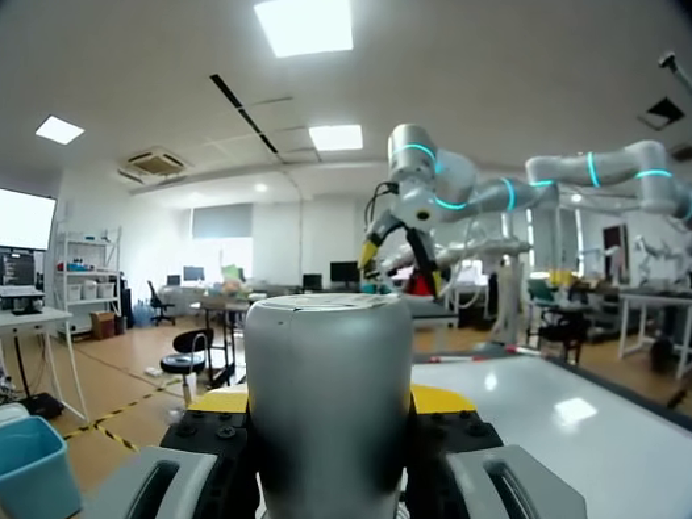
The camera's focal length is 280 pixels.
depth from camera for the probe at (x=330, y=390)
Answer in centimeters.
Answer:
roughly 7cm
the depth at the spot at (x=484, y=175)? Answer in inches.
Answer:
roughly 150in
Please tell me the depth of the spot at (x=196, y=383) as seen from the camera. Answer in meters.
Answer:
roughly 2.01m
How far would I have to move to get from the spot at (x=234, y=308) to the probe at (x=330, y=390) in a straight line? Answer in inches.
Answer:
roughly 80in
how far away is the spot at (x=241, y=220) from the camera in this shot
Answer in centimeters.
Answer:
roughly 488cm
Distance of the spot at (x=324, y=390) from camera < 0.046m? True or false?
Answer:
false
